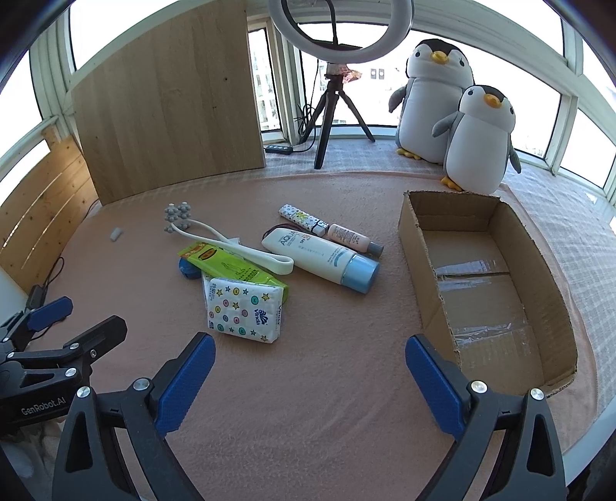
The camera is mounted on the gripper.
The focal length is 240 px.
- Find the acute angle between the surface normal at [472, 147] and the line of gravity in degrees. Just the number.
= 80
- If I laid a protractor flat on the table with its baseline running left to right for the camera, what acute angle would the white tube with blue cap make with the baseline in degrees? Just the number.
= 32
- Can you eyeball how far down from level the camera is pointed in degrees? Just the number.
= 48
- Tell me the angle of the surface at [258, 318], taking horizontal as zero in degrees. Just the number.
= 41
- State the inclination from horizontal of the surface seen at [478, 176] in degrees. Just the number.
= 89
